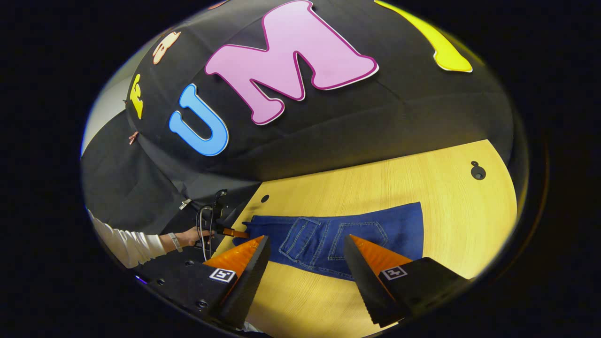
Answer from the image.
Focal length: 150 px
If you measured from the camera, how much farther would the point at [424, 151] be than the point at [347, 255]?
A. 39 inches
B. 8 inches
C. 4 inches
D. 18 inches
B. 8 inches

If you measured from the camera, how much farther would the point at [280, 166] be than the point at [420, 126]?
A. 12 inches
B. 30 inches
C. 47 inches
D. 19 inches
A. 12 inches

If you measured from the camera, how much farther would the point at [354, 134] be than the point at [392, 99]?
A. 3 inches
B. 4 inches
B. 4 inches

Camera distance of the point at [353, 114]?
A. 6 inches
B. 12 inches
B. 12 inches

